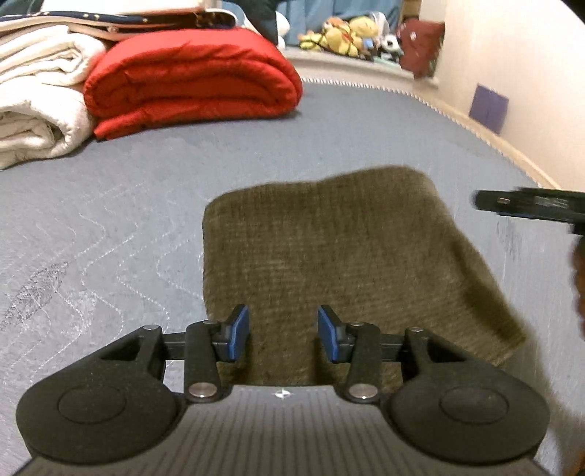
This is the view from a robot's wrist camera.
Operator: What's the depth of the grey mattress at (110, 190) in this frame in cm? No need to be exact. Leave out the unit. If something is missing from the image, reply 'missing'.
Robot: 42
Operator: Point (419, 77) to point (335, 23), how far in cm? No need to be exact. Leave out the unit.
Robot: 62
Operator: Give me the range from the camera to point (112, 151). I need it in cm. No need to be exact. Leave out the unit.
Robot: 53
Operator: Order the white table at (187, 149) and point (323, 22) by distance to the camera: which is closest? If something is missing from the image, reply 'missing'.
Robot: missing
